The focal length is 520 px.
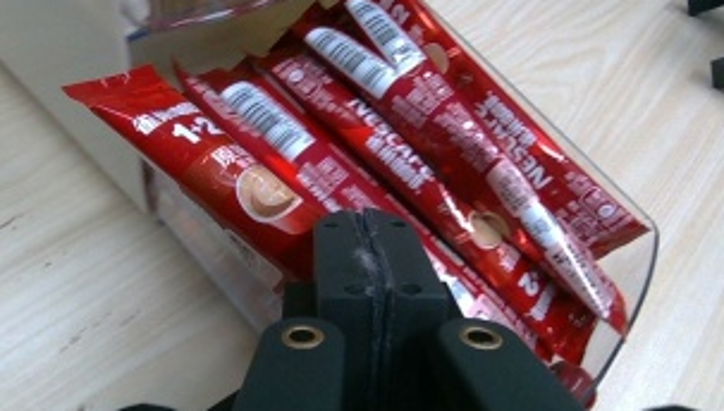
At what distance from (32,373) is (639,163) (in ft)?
1.057

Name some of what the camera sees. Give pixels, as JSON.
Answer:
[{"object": "clear tray", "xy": [643, 244]}]

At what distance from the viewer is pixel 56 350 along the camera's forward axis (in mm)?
173

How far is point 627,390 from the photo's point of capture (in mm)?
226

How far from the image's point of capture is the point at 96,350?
177mm

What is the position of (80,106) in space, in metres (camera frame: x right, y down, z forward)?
(-0.100, -0.035, 0.176)

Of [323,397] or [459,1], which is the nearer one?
[323,397]

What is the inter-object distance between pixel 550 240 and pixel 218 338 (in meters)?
0.122

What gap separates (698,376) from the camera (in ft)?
0.787

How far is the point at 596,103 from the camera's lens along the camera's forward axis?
13.40 inches

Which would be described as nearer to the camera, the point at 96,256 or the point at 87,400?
the point at 87,400

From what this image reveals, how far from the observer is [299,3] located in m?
0.192

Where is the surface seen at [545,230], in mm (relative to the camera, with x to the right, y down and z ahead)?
(56, 8, 167)

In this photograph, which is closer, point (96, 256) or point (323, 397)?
point (323, 397)

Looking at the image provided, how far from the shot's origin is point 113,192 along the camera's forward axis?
0.705ft

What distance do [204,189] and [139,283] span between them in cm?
10.8

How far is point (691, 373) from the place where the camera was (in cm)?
23.9

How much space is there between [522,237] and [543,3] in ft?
0.934
